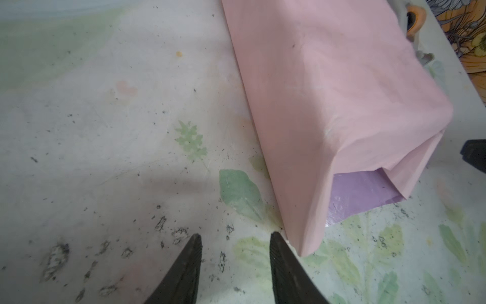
how do i move the hand so it points straight at the pink sheet at (350, 108), left/right and up/down
I need it in inches.

2.6 right, then 2.4 up

